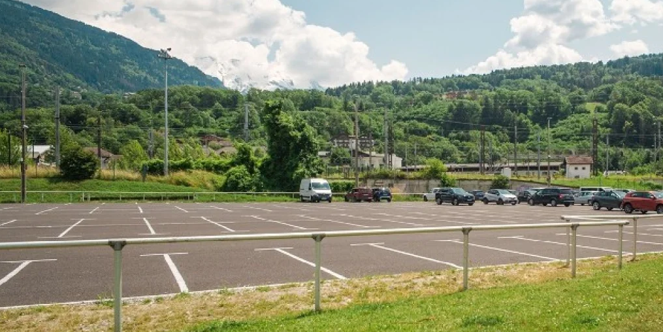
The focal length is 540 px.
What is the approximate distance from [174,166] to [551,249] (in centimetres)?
6653

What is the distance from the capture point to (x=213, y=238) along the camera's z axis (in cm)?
655

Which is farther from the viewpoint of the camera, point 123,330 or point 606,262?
point 606,262

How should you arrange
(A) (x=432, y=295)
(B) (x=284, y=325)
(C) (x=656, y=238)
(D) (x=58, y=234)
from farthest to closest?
1. (D) (x=58, y=234)
2. (C) (x=656, y=238)
3. (A) (x=432, y=295)
4. (B) (x=284, y=325)

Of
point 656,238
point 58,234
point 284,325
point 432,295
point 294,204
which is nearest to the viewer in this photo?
point 284,325

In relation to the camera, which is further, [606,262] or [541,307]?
[606,262]

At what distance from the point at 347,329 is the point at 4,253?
430 inches

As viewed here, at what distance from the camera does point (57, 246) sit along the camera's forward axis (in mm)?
5722

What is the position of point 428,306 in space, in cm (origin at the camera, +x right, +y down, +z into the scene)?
(123, 178, 658)

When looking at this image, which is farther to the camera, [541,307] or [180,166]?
[180,166]

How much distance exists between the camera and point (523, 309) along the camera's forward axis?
6.03 meters

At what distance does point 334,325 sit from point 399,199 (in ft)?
206

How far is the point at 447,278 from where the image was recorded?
899 centimetres

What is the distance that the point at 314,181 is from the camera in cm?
5656

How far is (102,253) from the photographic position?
43.3 feet

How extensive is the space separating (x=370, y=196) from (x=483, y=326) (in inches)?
2120

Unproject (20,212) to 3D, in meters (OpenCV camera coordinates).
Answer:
(-16.56, 2.73, 34.05)

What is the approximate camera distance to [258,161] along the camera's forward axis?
227 ft

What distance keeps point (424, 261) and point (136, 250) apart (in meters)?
7.04

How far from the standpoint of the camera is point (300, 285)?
348 inches

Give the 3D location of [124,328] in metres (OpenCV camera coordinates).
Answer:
(-2.22, 1.83, 6.51)

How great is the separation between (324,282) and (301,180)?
53489 mm

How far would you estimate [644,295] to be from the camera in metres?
6.58
